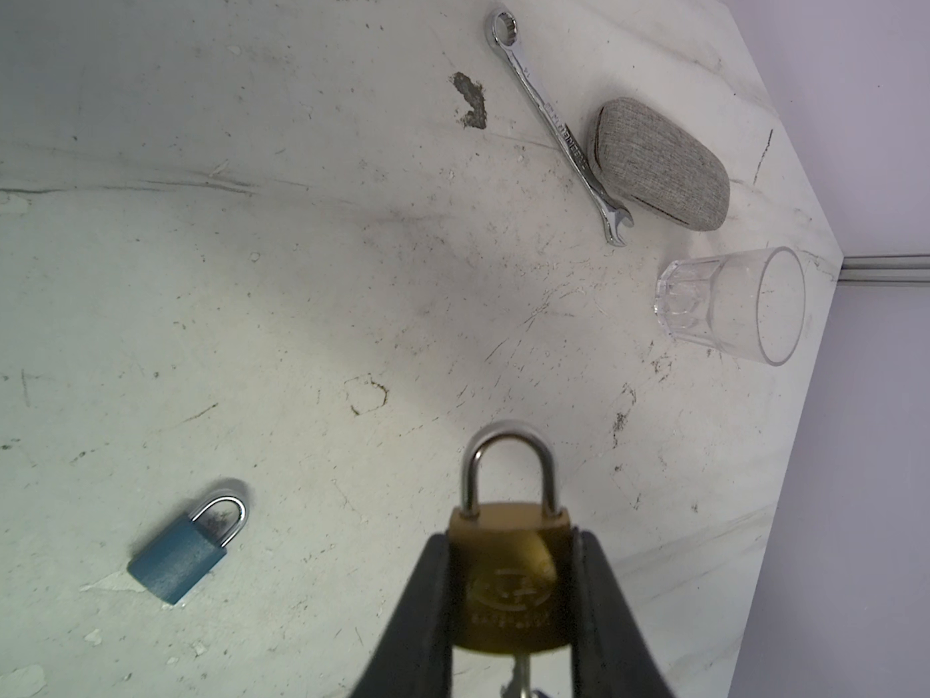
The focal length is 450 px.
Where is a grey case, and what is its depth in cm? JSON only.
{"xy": [651, 161], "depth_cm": 31.8}
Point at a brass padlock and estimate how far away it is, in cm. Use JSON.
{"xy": [509, 539], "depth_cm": 8.8}
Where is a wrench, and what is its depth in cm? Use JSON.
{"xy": [500, 25], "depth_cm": 27.5}
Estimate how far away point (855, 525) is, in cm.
55.6
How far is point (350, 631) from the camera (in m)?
0.242
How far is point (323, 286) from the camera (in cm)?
22.4
